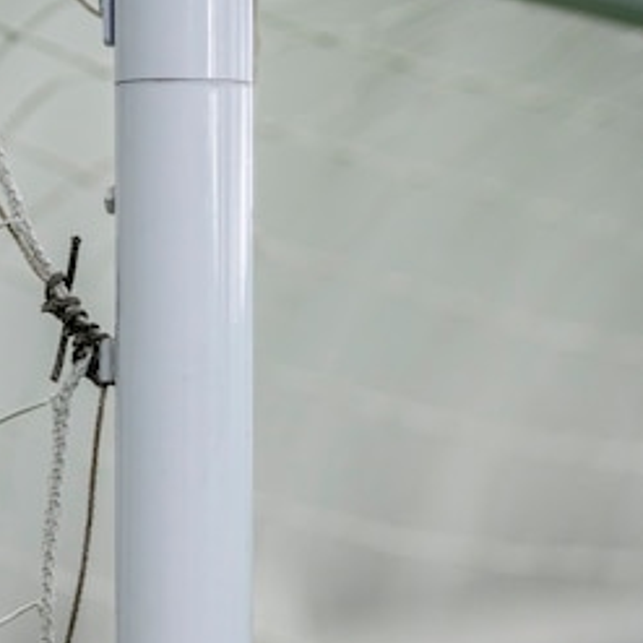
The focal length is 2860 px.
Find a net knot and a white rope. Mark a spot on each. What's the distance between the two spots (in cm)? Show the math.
Net knot: pixel (76, 326), depth ≈ 184.7 cm
White rope: pixel (55, 482), depth ≈ 188.9 cm
Gap in the image plane ≈ 10.3 cm
Depth gap = 188.9 − 184.7 = 4.2 cm
Total distance = √(gap in the image plane² + depth gap²) = √(10.3² + 4.2²) = 11.1 cm
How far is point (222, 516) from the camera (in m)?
1.778
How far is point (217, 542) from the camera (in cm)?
177.7
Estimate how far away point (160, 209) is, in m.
1.762
